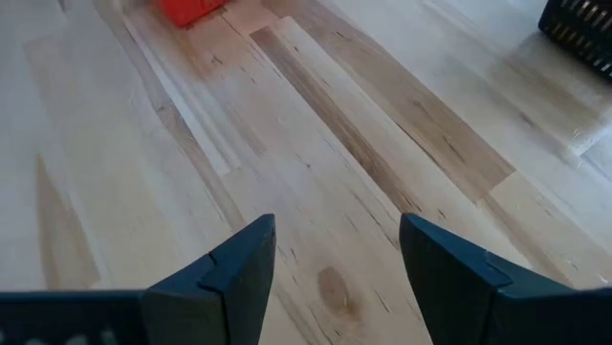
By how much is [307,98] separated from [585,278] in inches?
8.72

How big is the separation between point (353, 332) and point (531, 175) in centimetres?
16.4

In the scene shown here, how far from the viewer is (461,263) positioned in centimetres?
6.9

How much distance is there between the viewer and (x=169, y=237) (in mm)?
206

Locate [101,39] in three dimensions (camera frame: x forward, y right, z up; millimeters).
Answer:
(289, -199, 125)

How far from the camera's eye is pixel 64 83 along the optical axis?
0.875 feet

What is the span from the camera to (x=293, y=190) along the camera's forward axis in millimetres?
218

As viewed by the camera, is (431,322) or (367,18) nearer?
(431,322)

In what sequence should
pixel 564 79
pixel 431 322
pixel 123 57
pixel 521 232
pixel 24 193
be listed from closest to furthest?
pixel 431 322 → pixel 521 232 → pixel 24 193 → pixel 564 79 → pixel 123 57

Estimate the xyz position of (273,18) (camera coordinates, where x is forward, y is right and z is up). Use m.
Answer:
(0.294, -0.037, 0.146)

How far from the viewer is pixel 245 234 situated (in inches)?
3.47

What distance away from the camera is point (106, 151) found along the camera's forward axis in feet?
0.774

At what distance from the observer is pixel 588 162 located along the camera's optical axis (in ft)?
0.726

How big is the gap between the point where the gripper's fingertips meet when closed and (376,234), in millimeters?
102

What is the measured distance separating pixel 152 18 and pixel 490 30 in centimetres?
31.9

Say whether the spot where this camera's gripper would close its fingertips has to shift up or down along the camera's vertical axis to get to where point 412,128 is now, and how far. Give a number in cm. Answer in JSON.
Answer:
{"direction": "up", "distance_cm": 5.2}

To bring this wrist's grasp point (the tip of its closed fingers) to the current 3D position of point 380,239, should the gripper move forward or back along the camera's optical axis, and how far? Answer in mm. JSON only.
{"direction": "forward", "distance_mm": 93}

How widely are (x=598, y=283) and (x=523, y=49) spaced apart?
193mm

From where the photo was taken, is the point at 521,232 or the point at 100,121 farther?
the point at 100,121

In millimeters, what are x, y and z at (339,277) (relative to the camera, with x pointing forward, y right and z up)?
(193, 17, -65)

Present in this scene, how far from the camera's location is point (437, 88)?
0.253 m

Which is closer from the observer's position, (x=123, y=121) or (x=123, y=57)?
(x=123, y=121)

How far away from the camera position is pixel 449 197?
0.213m

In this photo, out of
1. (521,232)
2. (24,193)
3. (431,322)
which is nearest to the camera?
(431,322)

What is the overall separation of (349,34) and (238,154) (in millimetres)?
152

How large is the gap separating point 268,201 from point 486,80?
0.203m

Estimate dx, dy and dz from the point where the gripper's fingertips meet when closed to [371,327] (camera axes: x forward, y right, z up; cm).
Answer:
(7.1, 2.4, -7.1)
